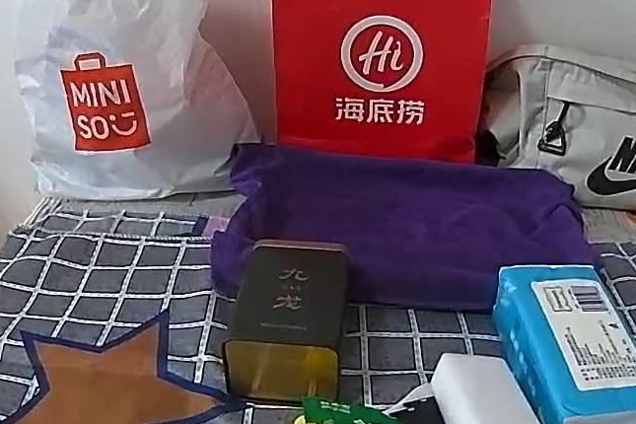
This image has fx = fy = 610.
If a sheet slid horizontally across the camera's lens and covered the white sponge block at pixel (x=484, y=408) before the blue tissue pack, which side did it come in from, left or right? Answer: left
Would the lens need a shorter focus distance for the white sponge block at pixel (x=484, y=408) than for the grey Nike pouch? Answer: yes
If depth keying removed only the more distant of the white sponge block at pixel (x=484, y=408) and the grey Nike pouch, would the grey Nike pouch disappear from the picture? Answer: yes
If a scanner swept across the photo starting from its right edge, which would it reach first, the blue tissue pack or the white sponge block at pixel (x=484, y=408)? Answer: the blue tissue pack
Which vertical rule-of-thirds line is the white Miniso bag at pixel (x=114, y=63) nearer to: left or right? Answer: left
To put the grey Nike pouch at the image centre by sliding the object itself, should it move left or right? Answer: left
